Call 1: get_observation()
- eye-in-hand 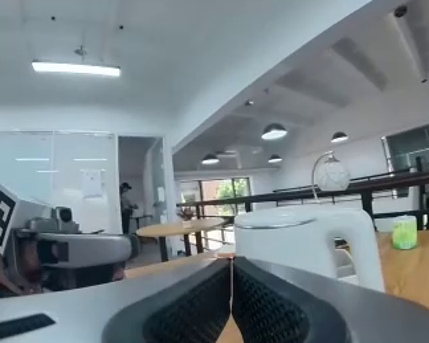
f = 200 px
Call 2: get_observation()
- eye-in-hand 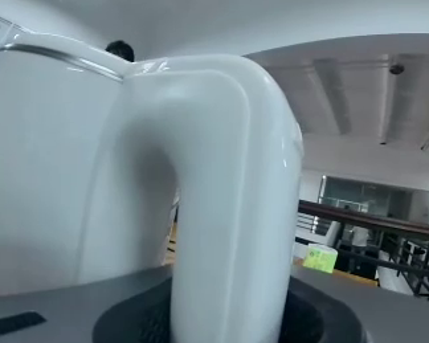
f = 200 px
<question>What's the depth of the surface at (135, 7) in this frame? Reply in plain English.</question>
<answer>Close to 3.01 metres.</answer>
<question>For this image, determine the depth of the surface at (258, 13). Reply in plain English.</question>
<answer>It's 1.75 metres away.</answer>
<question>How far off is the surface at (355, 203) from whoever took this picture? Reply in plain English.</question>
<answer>About 5.75 metres from the camera.</answer>
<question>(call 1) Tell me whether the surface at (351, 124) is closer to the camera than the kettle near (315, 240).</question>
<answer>No</answer>
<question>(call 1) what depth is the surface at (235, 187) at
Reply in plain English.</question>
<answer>The camera is 6.70 metres from the surface at (235, 187).</answer>
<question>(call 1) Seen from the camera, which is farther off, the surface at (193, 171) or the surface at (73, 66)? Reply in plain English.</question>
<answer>Farther: the surface at (193, 171)</answer>
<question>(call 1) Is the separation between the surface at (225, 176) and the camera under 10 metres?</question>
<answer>Yes</answer>
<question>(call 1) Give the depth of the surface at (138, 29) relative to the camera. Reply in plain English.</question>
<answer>Approximately 2.82 metres.</answer>
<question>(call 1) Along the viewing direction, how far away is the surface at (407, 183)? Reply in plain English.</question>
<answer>Depth: 0.90 metres.</answer>
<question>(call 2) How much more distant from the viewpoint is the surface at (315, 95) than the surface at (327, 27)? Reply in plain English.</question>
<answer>by 3.10 metres</answer>
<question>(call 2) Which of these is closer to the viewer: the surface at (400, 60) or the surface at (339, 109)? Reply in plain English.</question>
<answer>The surface at (400, 60) is in front.</answer>
